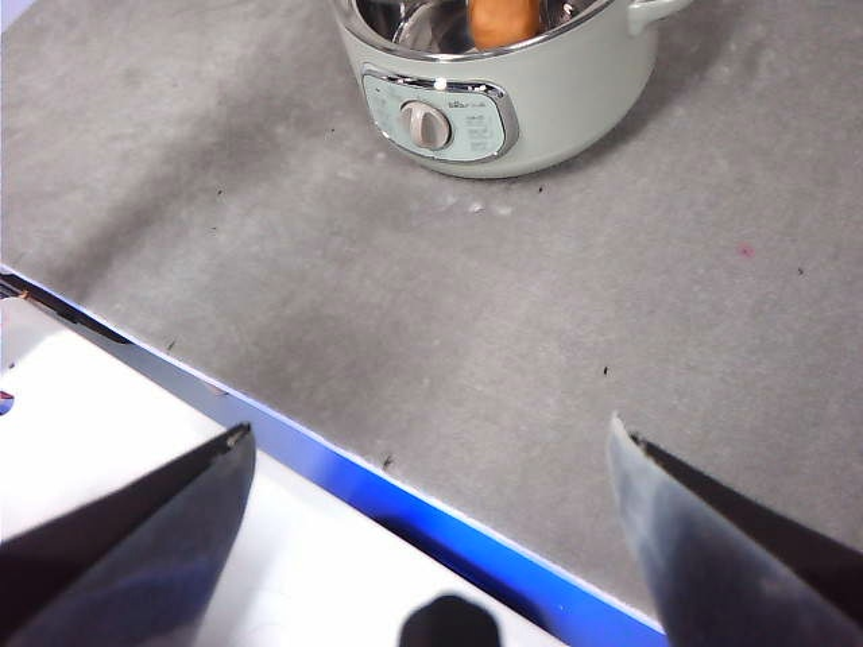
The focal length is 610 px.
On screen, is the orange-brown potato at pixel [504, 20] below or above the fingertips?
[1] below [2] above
2
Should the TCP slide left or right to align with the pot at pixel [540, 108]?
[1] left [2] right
2
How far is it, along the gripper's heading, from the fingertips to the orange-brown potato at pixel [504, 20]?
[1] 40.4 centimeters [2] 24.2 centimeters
1
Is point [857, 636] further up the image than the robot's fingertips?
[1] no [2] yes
1
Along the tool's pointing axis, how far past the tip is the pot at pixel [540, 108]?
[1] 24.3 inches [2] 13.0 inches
2
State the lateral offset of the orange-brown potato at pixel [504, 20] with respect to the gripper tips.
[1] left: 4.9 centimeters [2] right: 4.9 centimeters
2
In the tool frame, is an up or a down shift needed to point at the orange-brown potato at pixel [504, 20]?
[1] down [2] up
2
